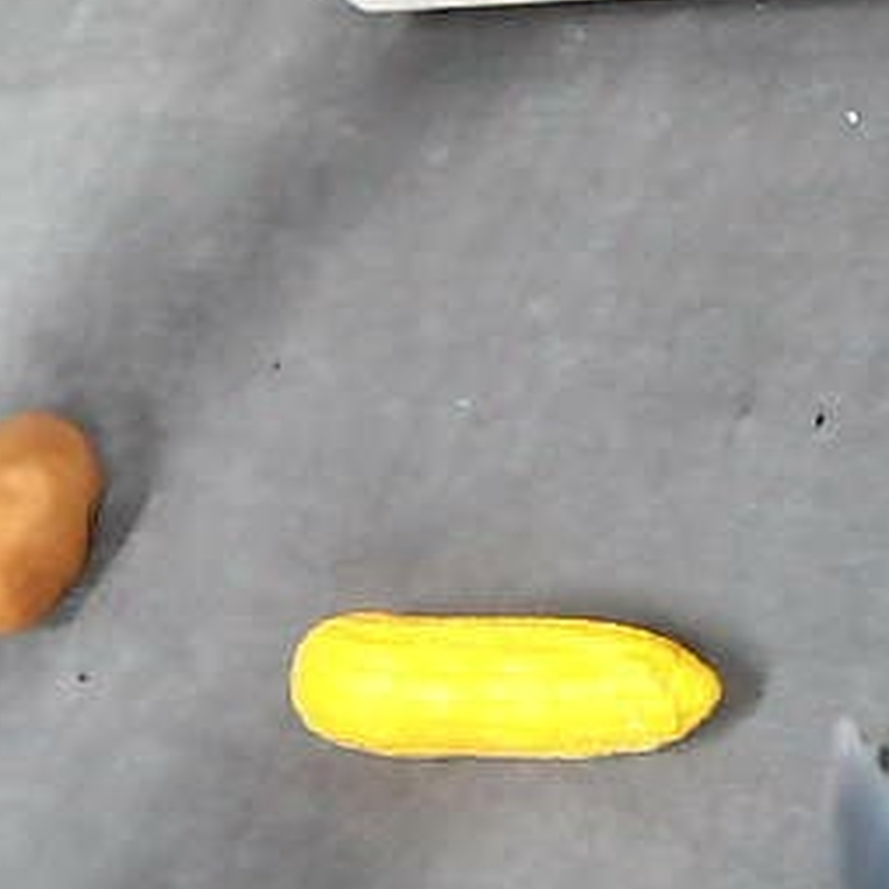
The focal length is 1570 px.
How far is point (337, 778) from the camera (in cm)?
50.9
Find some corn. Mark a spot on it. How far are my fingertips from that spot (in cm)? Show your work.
Where the fingertips would meet: at (306, 775), depth ≈ 13.4 cm
Corn: at (376, 684), depth ≈ 47.3 cm
Forward = object depth − fingertip depth = 47.3 − 13.4 = 33.9 cm
Right of the fingertips ≈ 2.0 cm
Down from the fingertips ≈ 3.8 cm
Straight-line distance = √(forward² + right² + down²) = √(33.9² + 2.0² + 3.8²) = 34.2 cm
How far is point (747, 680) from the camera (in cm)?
45.4
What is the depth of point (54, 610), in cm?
60.9
